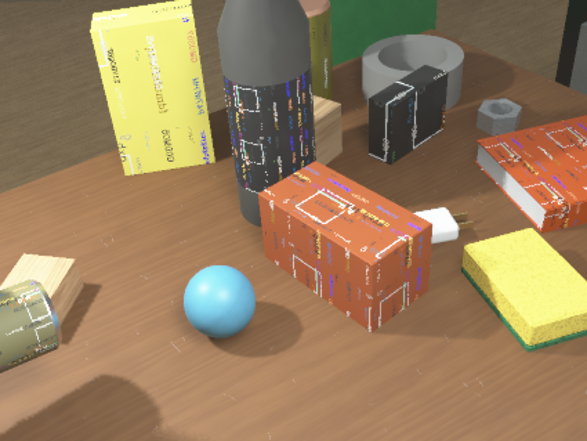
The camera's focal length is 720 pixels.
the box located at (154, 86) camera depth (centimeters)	70
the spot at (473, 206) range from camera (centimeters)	68
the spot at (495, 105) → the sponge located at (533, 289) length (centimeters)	29
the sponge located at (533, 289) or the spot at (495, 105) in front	sponge located at (533, 289)
